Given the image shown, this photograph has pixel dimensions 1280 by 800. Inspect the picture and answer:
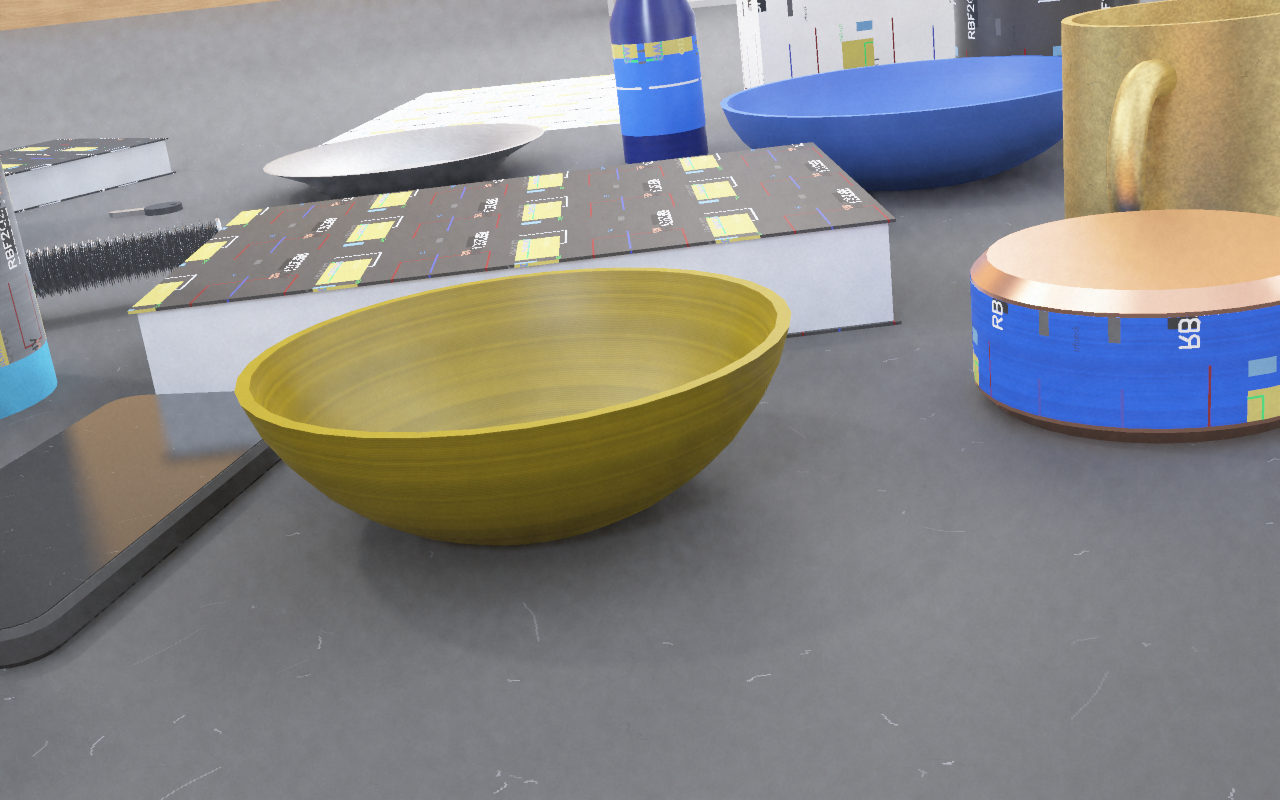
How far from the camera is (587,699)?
0.781ft

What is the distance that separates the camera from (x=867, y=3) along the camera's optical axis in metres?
0.833

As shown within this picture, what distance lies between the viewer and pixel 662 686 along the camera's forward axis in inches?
9.42

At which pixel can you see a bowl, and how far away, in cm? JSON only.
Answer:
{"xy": [912, 135], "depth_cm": 55.2}

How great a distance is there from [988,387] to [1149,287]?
48 mm

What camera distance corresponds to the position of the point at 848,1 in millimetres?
831

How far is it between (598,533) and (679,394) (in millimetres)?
49

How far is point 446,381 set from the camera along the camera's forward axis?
36.0 centimetres

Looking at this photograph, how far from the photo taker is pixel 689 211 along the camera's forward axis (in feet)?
1.487

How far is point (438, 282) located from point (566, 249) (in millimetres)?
39

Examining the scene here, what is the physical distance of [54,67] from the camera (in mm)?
2241

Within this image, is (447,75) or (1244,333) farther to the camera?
(447,75)

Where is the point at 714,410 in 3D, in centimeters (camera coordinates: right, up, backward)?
(1.4, -0.2, -27.7)

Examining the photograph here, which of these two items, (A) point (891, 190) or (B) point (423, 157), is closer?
(A) point (891, 190)

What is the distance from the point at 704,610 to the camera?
263mm

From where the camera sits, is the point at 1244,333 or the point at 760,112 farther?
the point at 760,112

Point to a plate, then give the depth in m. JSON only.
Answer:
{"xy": [405, 156], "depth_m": 0.814}

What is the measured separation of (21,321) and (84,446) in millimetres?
90

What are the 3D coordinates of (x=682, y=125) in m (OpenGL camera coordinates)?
(0.022, 0.141, -0.731)
